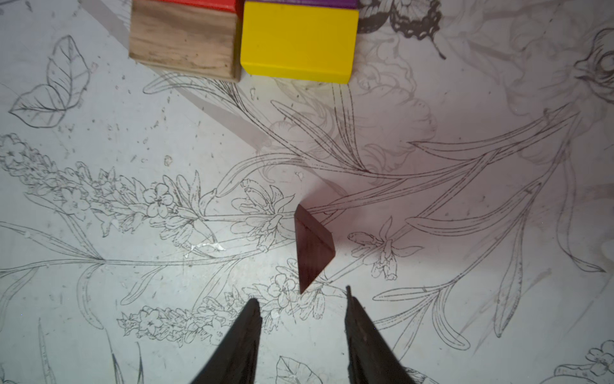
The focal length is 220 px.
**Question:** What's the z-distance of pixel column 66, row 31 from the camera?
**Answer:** approximately 13.7 centimetres

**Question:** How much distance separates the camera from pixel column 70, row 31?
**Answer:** approximately 13.7 centimetres

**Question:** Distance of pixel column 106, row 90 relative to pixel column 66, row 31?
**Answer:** approximately 4.1 centimetres

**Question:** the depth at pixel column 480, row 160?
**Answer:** approximately 13.0 centimetres

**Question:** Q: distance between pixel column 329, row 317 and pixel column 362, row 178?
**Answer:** approximately 9.3 centimetres

